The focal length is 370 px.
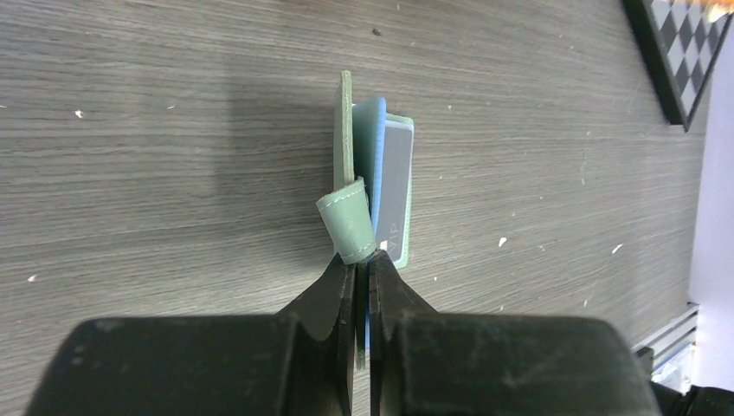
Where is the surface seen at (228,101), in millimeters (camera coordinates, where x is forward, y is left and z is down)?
(194, 72, -56)

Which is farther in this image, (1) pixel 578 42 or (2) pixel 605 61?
(2) pixel 605 61

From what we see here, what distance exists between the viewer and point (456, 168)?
291mm

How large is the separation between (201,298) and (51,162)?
0.298 feet

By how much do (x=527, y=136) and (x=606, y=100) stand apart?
0.489 feet

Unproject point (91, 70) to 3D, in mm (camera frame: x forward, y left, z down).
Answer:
(161, 120, -60)

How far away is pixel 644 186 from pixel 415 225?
15.55 inches

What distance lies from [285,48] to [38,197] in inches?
5.33

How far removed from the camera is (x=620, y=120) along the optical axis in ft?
1.42

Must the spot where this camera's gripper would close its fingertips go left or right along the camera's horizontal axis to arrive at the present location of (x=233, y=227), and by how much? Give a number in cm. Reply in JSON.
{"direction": "left", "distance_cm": 6.9}

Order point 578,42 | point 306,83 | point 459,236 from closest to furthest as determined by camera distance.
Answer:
point 306,83, point 459,236, point 578,42

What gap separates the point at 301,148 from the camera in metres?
0.22

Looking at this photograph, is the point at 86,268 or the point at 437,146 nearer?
the point at 86,268

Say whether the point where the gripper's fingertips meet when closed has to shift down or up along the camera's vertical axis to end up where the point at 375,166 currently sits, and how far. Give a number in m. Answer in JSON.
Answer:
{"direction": "up", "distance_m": 0.032}

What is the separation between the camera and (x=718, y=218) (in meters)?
0.61

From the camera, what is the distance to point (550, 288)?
38.6 centimetres

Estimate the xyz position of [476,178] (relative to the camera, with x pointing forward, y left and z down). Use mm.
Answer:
(305, -89, -24)

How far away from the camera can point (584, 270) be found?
1.385 ft

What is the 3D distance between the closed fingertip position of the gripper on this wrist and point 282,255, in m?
0.09

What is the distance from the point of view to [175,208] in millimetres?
185

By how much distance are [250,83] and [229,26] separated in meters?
0.03

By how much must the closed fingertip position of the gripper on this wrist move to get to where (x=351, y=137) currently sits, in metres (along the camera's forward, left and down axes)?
(-0.028, 0.002, -0.041)

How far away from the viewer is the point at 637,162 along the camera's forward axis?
468mm

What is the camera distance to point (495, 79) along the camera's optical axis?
0.30m

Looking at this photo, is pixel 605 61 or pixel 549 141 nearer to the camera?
pixel 549 141

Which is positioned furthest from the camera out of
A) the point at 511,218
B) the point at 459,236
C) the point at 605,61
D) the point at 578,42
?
the point at 605,61

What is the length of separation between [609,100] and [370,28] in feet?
1.06
